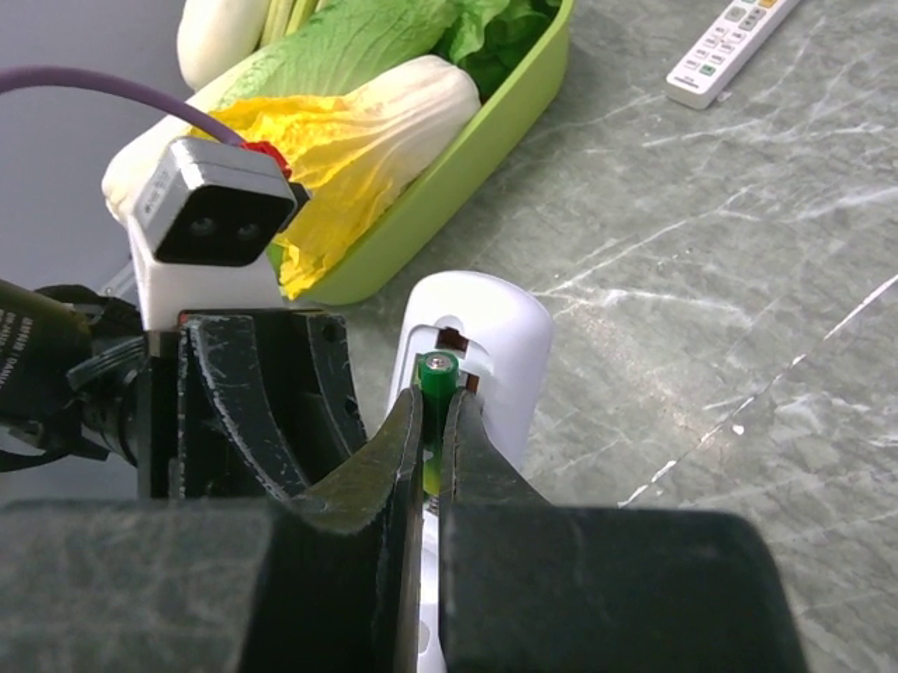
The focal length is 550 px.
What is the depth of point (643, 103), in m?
0.446
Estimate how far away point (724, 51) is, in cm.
41.0
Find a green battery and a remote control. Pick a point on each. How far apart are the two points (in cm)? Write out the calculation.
Green battery: at (438, 368), depth ≈ 13.6 cm
Remote control: at (747, 21), depth ≈ 41.1 cm
Gap in the image plane ≈ 32.9 cm
Depth gap = 41.1 - 13.6 = 27.5 cm
Total distance = sqrt(gap in the image plane^2 + depth gap^2) = sqrt(32.9^2 + 27.5^2) = 42.9 cm
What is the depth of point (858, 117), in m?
0.373
